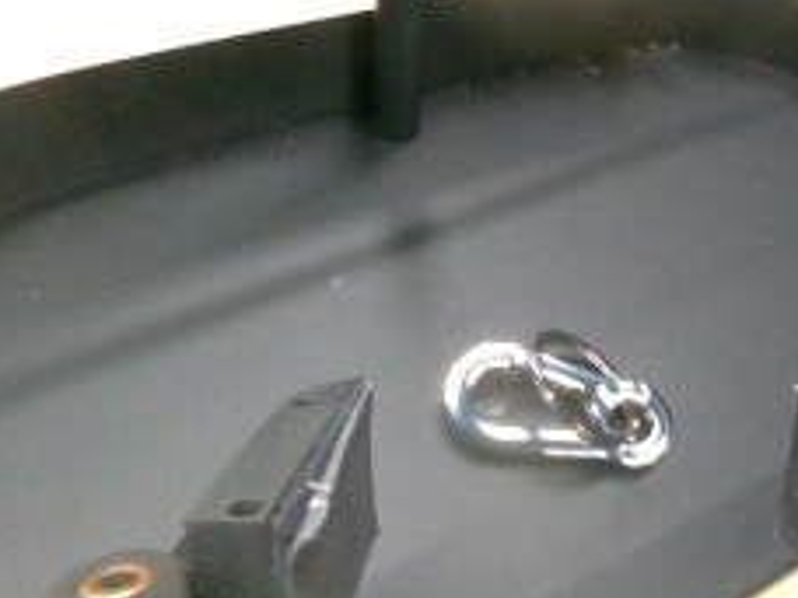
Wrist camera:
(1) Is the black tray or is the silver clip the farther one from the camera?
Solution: the black tray
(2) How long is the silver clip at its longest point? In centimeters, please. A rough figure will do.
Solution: approx. 5 cm
